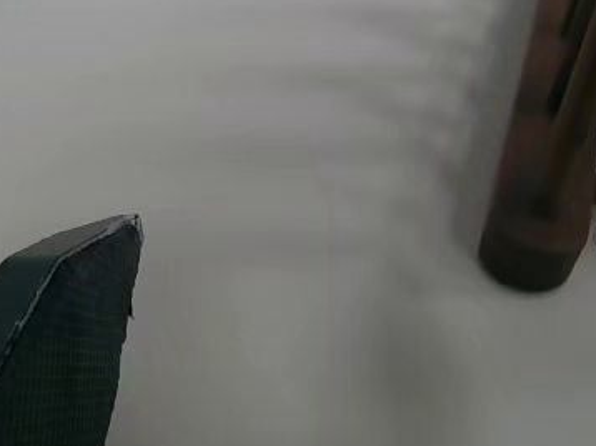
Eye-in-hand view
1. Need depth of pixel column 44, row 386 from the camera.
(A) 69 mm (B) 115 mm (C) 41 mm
(A)
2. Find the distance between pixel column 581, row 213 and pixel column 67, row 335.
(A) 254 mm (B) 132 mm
(B)
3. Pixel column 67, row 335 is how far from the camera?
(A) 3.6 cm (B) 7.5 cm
(B)
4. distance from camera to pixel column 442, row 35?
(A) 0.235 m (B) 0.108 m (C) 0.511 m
(A)
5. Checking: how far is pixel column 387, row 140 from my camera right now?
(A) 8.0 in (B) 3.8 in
(A)
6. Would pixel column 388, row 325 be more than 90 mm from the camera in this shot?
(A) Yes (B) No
(A)
